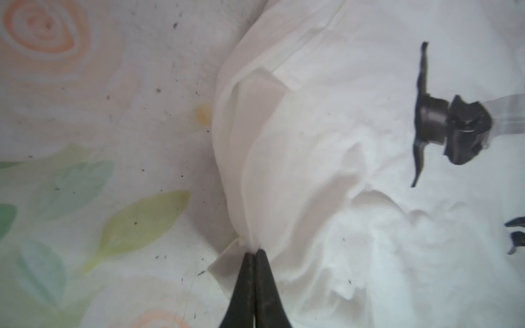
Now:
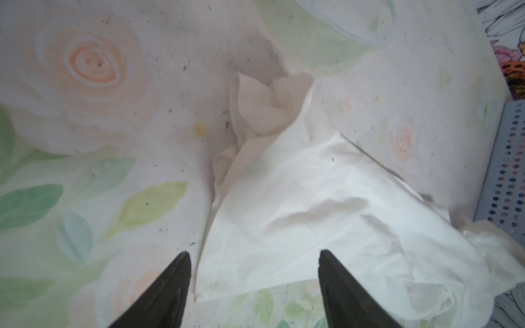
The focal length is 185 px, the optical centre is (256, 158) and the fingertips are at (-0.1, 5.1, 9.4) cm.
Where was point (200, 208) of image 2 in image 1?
[209, 226]
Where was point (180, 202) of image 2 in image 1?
[181, 219]
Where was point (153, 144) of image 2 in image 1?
[137, 140]
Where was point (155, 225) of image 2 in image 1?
[149, 251]
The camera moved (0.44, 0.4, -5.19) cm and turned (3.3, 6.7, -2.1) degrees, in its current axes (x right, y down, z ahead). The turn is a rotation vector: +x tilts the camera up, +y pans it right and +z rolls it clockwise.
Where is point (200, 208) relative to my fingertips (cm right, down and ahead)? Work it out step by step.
Match in image 1: (209, 226)
Lens distortion: small
Corrected for the turn = (209, 226) rotated by (-3.3, -6.7, 2.1) degrees = (181, 239)
Shift in y = 239 - 208 = 31 px
Pixels from centre = 239 - 158 = 81 px
Depth = (focal length × move down - pixels from centre × move ahead) / shift = (185 × 0.4 - 81 × (-5.19)) / 31 = (74 - (-420.39)) / 31 = 494.39 / 31 = 15.9 cm
Right of the camera ≈ -4.8 cm
Down from the camera ≈ 4.1 cm
Offset = (right, down, depth) - fingertips = (-4.8, 4.1, 15.9) - (-0.1, 5.1, 9.4) = (-4.7, -1.0, 6.5) cm
If I closed now, would that point be between the fingertips? no
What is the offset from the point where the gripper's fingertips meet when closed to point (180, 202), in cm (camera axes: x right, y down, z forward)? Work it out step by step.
Match in image 1: (181, 219)
Lens distortion: small
Corrected for the turn = (181, 219) rotated by (-3.3, -6.7, 2.1) degrees = (150, 232)
Shift in x = 150 - 180 = -30 px
Pixels from centre = 150 - 256 = -106 px
Depth = (focal length × move right - pixels from centre × move ahead) / shift = (185 × 0.44 - (-106) × (-5.19)) / (-30) = (81.4 - 550.14) / (-30) = -468.74 / (-30) = 15.6 cm
Right of the camera ≈ -6.4 cm
Down from the camera ≈ 3.5 cm
Offset = (right, down, depth) - fingertips = (-6.4, 3.5, 15.6) - (-0.1, 5.1, 9.4) = (-6.3, -1.6, 6.2) cm
If I closed now, would that point be between the fingertips? no
